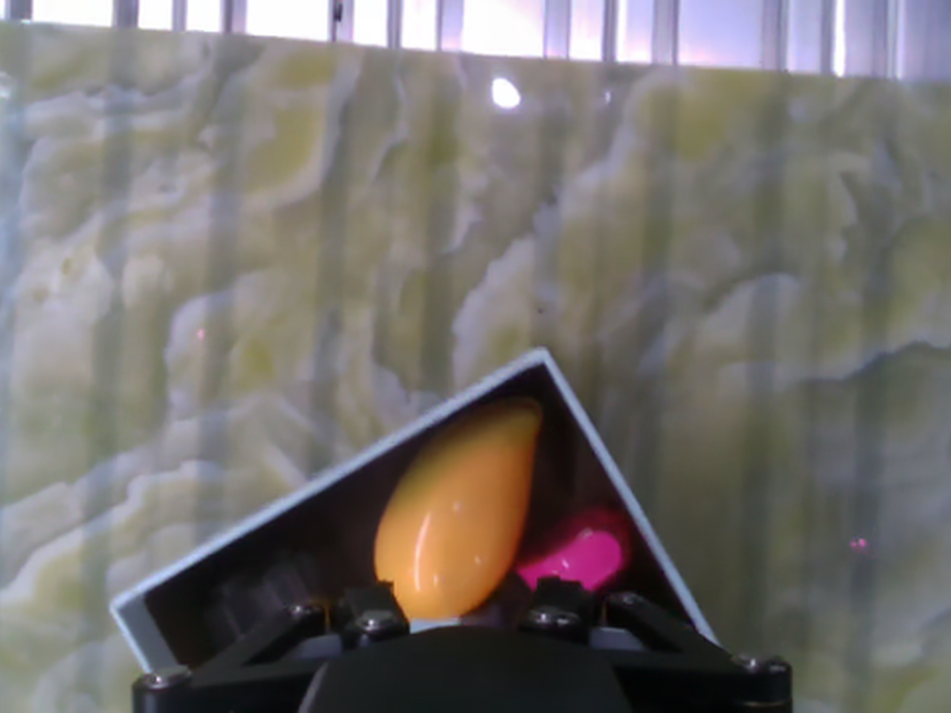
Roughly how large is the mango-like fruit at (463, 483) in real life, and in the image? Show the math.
Actual size ≈ 7.3 cm
Edge pixels: (425, 618), (486, 405)
Size in pixels = √((486 - 425)² + (618 - 405)²) = 222 px
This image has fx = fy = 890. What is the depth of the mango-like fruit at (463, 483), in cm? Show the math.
Depth = focal length · actual size / size in pixels = 890 · 7.3 / 222 = 29.3 cm
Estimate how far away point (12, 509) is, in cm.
32.4
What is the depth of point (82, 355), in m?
0.324
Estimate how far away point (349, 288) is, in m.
0.323
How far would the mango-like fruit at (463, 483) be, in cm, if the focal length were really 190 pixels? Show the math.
Depth = focal length · actual size / size in pixels = 190 · 7.3 / 222 = 6.2 cm
